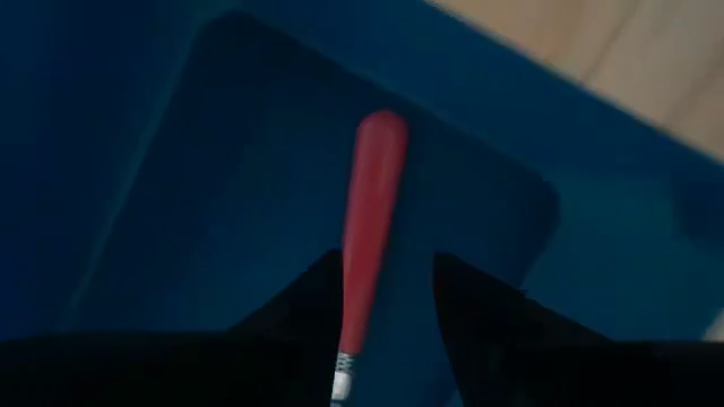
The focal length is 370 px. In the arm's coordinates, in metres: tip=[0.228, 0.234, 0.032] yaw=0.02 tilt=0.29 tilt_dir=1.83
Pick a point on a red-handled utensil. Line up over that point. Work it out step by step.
Red-handled utensil: pixel (370, 215)
Going straight down, the gripper lands at: (396, 245)
Offset right in the image ≈ -0.011 m
Offset up in the image ≈ 0.013 m
Image right, in the arm's axes = (cos(yaw), sin(yaw)) = (cos(0.02), sin(0.02)) = (1.000, 0.020)
Image up, in the arm's axes = (-sin(yaw), cos(yaw)) = (-0.020, 1.000)
Move = offset right * image right + offset up * image up = -0.011 * (1.000, 0.020) + 0.013 * (-0.020, 1.000) = (-0.011, 0.013) m
Goal = tip + move = (0.228, 0.234) + (-0.011, 0.013) = (0.217, 0.247) m
Distance to move = sqrt((-0.011)^2 + 0.013^2) = 0.017 m
Lined up to begin with (within 0.02 m)? 0.017 < 0.02, so yes
